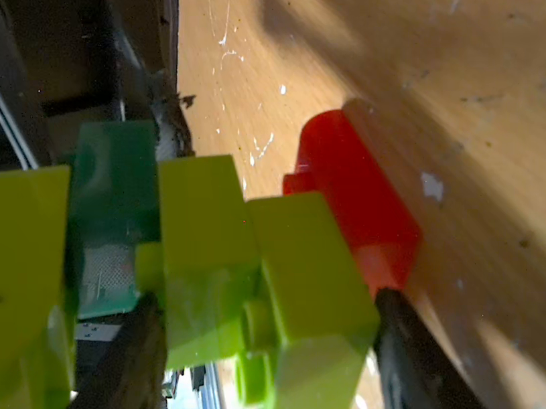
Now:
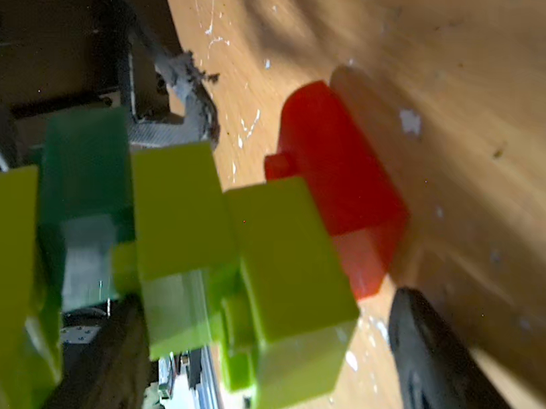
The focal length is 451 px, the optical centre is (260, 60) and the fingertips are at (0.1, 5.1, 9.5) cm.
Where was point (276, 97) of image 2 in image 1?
[291, 121]
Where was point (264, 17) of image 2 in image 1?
[281, 41]
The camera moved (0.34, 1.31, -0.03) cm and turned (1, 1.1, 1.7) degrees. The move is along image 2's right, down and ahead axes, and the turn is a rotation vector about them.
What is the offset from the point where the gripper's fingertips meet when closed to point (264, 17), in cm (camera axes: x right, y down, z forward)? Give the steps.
In image 1: (281, 41)
Lens distortion: small
Without the rotation = (281, 41) rotated by (-1, -1.1, -1.7) degrees = (272, 48)
Shift in y = 48 - 17 = 31 px
Pixels from centre = 48 - 60 = -12 px
Depth = (focal length * move down - pixels from centre * move ahead) / shift = (451 * 1.31 - (-12) * (-0.03)) / 31 = (590.81 - 0.36) / 31 = 590.45 / 31 = 19.0 cm
Right of the camera = (x - centre x) * depth / focal length = (264 - 260) * 19.0 / 451 = 0.2 cm
Down from the camera = (y - centre y) * depth / focal length = (17 - 60) * 19.0 / 451 = -1.8 cm
Offset = (right, down, depth) - fingertips = (0.2, -1.8, 19.0) - (0.1, 5.1, 9.5) = (0.1, -6.9, 9.5) cm
Is that point where the fingertips would close? no
